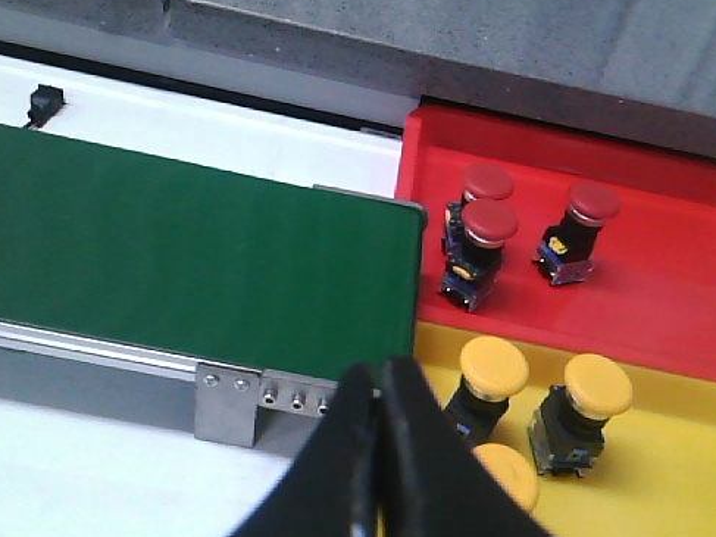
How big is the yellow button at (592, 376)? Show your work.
Actual size: about 3.6 cm
Edges: (579, 355), (616, 414)
Size in pixels = sqrt((616 - 579)^2 + (414 - 355)^2) = 70 px
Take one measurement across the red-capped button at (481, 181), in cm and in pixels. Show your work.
Actual size: about 3.5 cm
Edges: (463, 181), (512, 181)
Size in pixels = 512 - 463 = 49 px
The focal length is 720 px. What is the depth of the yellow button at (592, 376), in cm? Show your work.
Depth = focal length * actual size / size in pixels = 720 * 3.6 / 70 = 37.0 cm
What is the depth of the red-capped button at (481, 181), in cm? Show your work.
Depth = focal length * actual size / size in pixels = 720 * 3.5 / 49 = 51.4 cm
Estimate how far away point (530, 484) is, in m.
0.344
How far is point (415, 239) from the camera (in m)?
0.464
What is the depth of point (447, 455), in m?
0.084
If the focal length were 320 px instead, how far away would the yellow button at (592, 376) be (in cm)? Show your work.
Depth = focal length * actual size / size in pixels = 320 * 3.6 / 70 = 16.5 cm
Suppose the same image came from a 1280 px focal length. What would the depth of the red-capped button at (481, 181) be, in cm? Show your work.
Depth = focal length * actual size / size in pixels = 1280 * 3.5 / 49 = 91.4 cm
